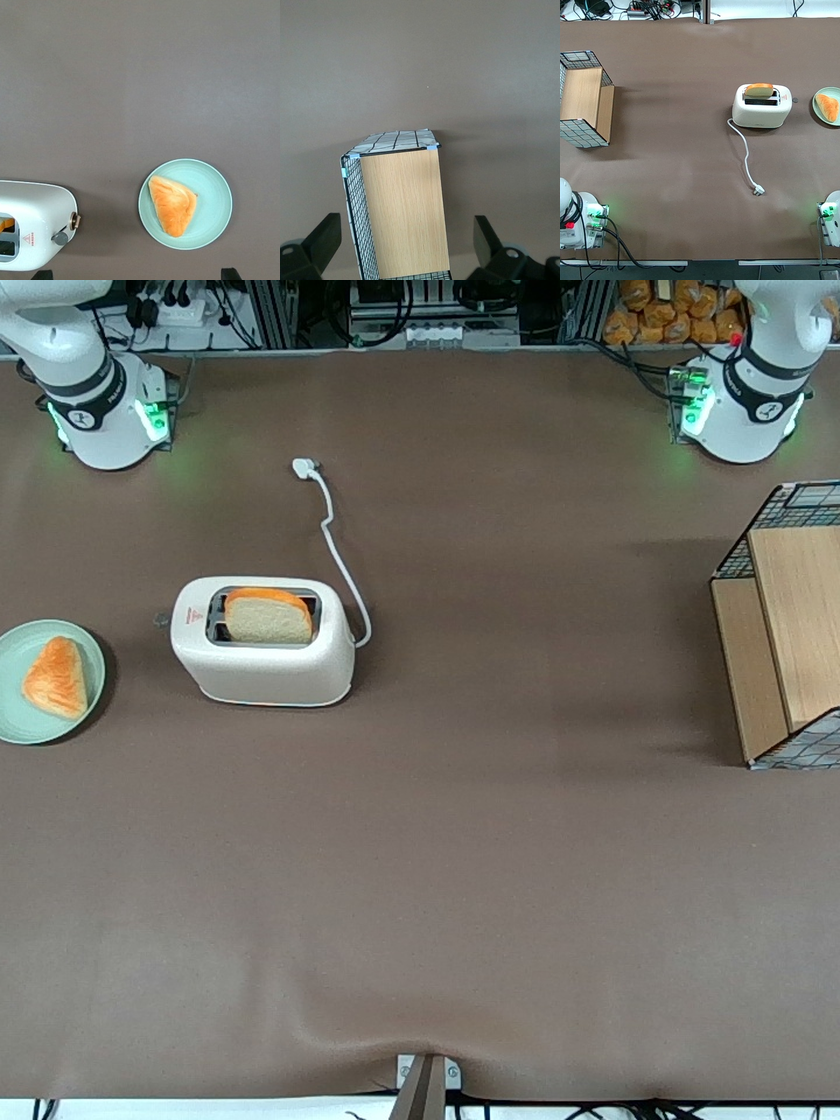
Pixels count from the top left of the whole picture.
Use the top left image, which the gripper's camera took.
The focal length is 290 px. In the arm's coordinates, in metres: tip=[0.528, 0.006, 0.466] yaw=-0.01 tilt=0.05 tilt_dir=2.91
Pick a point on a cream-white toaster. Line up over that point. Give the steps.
Cream-white toaster: at (40, 206)
Where the gripper would land: (164, 169)
Gap right in the image ≈ -0.216 m
Gap up in the image ≈ -0.048 m
Image right, in the arm's axes = (cos(yaw), sin(yaw)) = (cos(-0.01), sin(-0.01)) = (1.000, -0.010)
Image up, in the arm's axes = (-sin(yaw), cos(yaw)) = (0.010, 1.000)
Move = gap right × image right + gap up × image up = -0.216 × (1.000, -0.010) + (-0.048) × (0.010, 1.000) = (-0.216, -0.046) m
Goal = tip + move = (0.528, 0.006) + (-0.216, -0.046) = (0.312, -0.040) m
Distance to move = √((-0.216)² + (-0.046)²) = 0.221 m
Already lined up (within 0.02 m)? 0.221 ≥ 0.02, so no
